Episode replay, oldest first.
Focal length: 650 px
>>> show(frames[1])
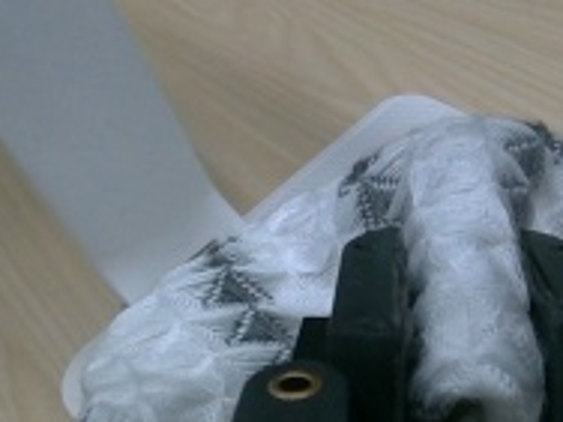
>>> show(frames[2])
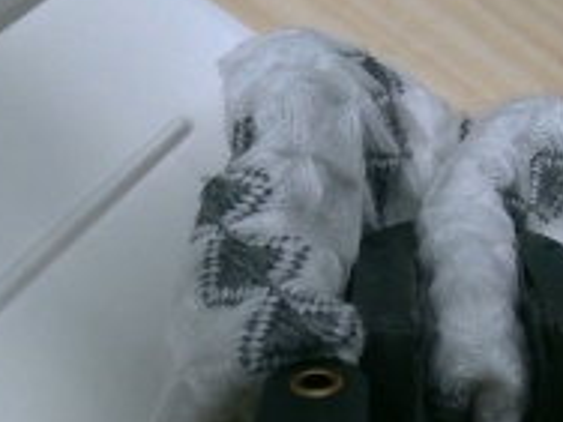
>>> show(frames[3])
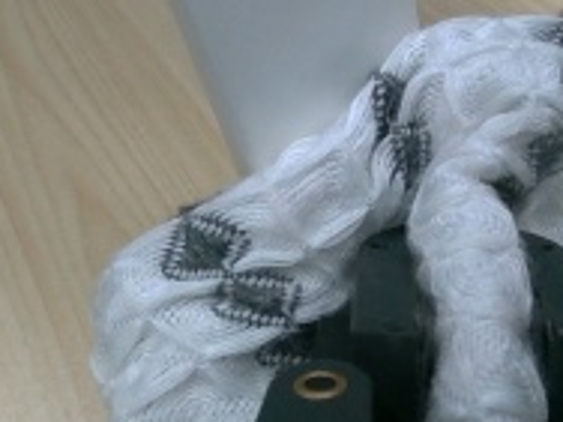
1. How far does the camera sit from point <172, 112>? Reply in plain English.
Estimated at 19.7 cm.
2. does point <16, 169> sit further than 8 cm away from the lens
Yes.
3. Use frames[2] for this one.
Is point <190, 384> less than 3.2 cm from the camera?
No.
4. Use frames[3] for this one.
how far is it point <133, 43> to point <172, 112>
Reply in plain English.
~3.5 cm
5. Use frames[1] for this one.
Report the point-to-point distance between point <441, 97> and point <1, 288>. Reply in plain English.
Approximately 19.0 cm.
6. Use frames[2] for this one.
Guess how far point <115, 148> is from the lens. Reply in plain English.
Close to 13.5 cm.
